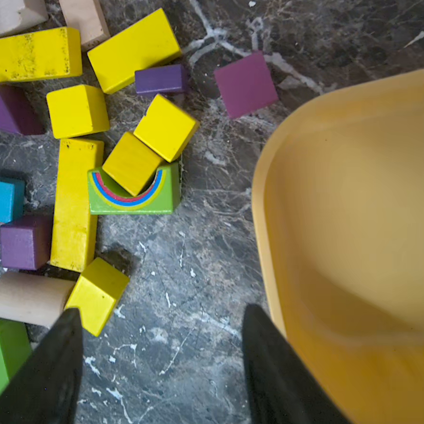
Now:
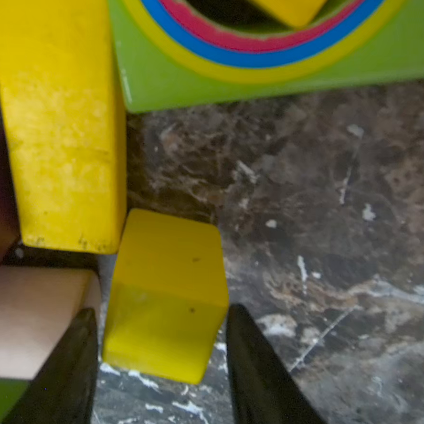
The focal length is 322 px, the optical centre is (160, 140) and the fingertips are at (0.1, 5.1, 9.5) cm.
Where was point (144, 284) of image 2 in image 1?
[90, 286]
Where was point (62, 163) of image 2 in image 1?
[70, 231]
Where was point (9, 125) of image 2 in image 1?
[55, 215]
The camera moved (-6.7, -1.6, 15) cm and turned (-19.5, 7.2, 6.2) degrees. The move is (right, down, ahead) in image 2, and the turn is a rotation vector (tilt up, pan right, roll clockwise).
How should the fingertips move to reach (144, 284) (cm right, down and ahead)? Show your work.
Match in image 1: (90, 286)
Lens distortion: small, but non-square pixels can throw off triangulation
Depth by eye ~ 8.2 cm
Right of the camera ~ -0.4 cm
Down from the camera ~ 3.4 cm
Offset = (right, down, depth) - fingertips = (-0.4, 3.4, 8.2) - (0.1, 5.1, 9.5) = (-0.5, -1.7, -1.3) cm
Would the fingertips close on that exact spot? no
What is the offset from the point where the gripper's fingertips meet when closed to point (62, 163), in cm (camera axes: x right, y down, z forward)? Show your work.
Match in image 1: (70, 231)
Lens distortion: small, but non-square pixels can throw off triangulation
Depth by eye ~ 8.5 cm
Right of the camera = (x - centre x) * depth / focal length = (62 - 160) * 8.5 / 322 = -2.6 cm
Down from the camera = (y - centre y) * depth / focal length = (163 - 140) * 8.5 / 322 = 0.6 cm
Offset = (right, down, depth) - fingertips = (-2.6, 0.6, 8.5) - (0.1, 5.1, 9.5) = (-2.7, -4.5, -1.0) cm
Would the fingertips close on that exact spot? no
